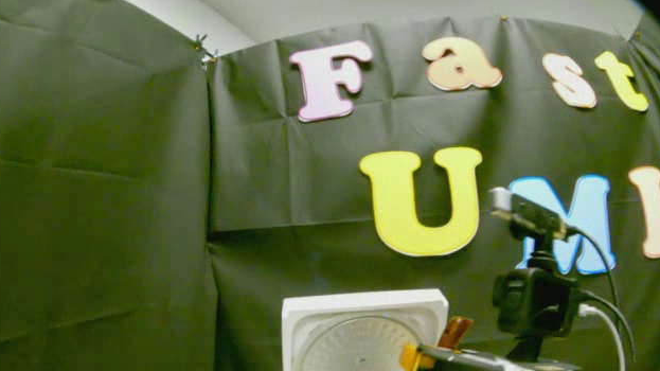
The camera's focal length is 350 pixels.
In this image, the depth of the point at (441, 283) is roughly 35.8 in.
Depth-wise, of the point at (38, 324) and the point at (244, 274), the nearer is the point at (38, 324).
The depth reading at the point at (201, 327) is 37.3 in.
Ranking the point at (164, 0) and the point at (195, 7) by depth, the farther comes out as the point at (195, 7).
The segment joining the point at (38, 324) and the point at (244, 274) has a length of 26.1 in.
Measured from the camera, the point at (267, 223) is 41.7 in away.
